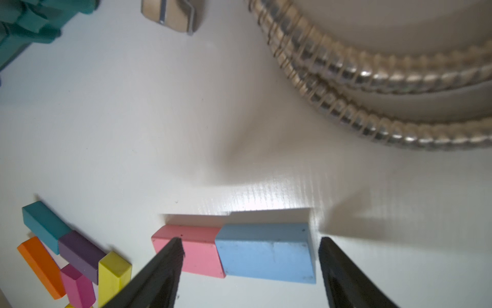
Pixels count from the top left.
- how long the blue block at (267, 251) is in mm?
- 58 millimeters
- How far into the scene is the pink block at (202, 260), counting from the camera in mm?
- 121 millimeters
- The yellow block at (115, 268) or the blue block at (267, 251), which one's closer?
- the blue block
